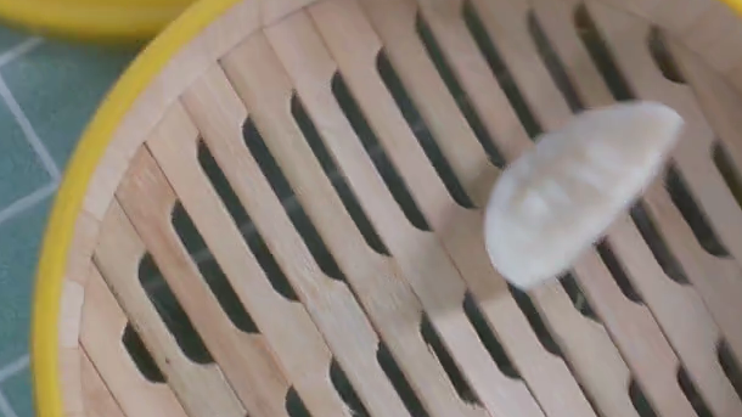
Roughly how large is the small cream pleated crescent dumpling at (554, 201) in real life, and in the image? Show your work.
Physical size ≈ 6.5 cm
Opposite edges: (493, 263), (653, 103)
Apparent size = √((653 − 493)² + (263 − 103)²) = 226 px
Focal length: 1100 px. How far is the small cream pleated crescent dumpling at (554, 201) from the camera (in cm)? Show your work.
Distance = focal length × physical size ÷ apparent size = 1100 × 6.5 ÷ 226 = 31.6 cm
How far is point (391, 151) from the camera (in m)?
0.308
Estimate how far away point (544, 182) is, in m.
0.313
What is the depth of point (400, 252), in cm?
31.0
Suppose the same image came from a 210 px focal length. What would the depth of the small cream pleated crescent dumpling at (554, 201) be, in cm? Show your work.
Distance = focal length × physical size ÷ apparent size = 210 × 6.5 ÷ 226 = 6.0 cm
